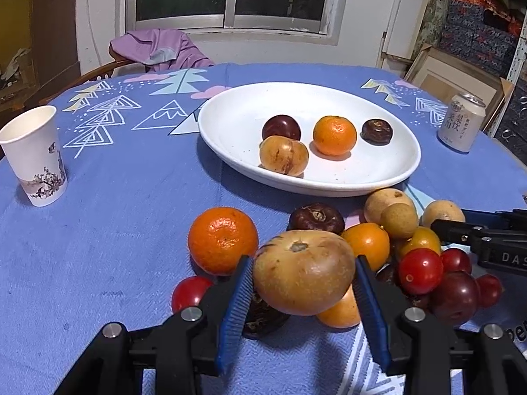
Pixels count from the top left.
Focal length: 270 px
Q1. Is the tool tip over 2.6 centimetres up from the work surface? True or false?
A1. true

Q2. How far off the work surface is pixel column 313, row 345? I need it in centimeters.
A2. approx. 0.0 centimetres

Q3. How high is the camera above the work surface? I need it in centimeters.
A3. approx. 16.4 centimetres

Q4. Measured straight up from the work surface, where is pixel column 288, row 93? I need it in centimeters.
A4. approx. 2.2 centimetres

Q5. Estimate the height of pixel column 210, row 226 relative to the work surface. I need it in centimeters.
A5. approx. 3.9 centimetres

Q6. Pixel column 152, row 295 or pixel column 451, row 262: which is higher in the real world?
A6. pixel column 451, row 262

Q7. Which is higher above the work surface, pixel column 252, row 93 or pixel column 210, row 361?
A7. pixel column 210, row 361

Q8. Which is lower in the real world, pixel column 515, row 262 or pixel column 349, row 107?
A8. pixel column 349, row 107

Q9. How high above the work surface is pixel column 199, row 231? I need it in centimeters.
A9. approx. 3.6 centimetres

